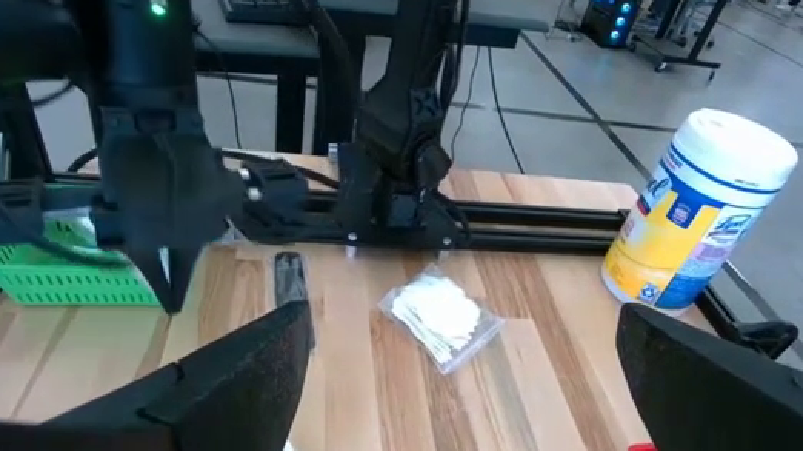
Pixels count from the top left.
Sideways, where's the dark tube compared to the fingertips? Give it in millimeters. -> left: 140
Are my finger tips less than 500 millimeters off from the white packet? (Y/N) -> Y
fingertips to the dark tube, forward component along the gripper's pointing direction only? Give it in millimeters. -> 362
Depth estimate for the green basket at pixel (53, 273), please. Give it in millimeters. -> 395
Which way is the green basket, left or right of the gripper jaws? -> left
